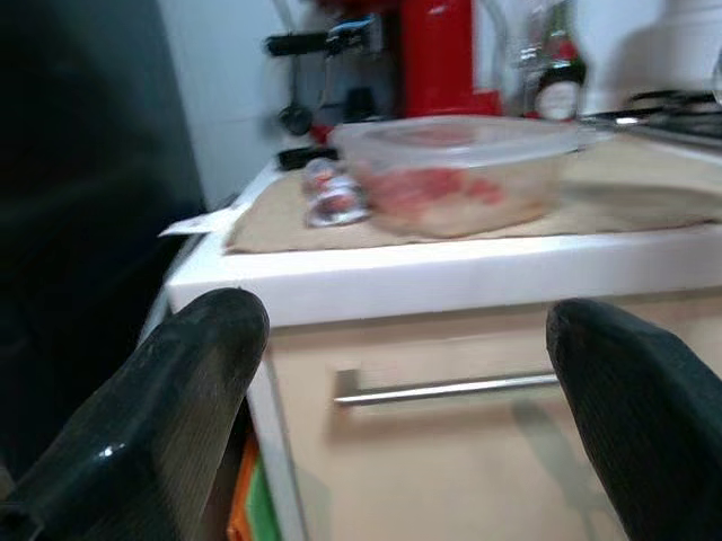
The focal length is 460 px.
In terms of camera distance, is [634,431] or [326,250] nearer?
[634,431]

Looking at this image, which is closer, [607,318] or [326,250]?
[607,318]

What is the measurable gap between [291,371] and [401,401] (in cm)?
8.0

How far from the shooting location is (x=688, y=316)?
12.05 inches

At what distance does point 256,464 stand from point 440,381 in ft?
0.552

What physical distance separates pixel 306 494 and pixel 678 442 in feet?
1.138

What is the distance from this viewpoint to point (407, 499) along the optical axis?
0.369m

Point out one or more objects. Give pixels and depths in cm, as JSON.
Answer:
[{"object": "small crumpled wrapper", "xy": [328, 192], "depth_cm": 33.1}]

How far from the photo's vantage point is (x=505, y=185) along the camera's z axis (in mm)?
279

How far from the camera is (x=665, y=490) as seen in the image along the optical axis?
0.064m

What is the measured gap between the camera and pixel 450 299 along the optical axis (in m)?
0.276

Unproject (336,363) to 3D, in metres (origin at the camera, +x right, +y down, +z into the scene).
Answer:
(-0.019, 0.061, 0.305)

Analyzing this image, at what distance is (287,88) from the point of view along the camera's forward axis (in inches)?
30.90

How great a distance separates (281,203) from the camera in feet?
1.265

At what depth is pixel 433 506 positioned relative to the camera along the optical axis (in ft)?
1.230

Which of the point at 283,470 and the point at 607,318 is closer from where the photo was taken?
the point at 607,318

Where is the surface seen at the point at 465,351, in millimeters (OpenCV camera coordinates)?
(67, 53, 306)

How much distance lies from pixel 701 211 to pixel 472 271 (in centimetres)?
16.8
